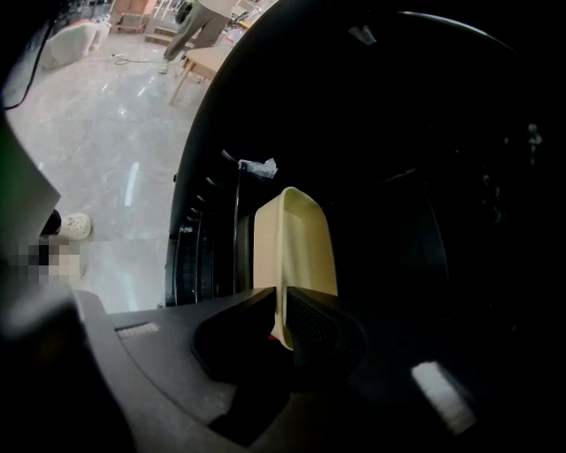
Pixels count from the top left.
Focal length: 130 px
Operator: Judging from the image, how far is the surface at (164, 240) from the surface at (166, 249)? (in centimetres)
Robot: 5.3 cm
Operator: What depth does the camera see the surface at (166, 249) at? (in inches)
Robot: 21.9 in
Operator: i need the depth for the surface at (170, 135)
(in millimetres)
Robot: 700 mm
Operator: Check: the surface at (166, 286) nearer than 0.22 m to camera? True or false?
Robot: false
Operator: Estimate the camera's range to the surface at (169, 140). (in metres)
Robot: 0.691 m
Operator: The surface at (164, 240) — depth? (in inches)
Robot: 22.3 in
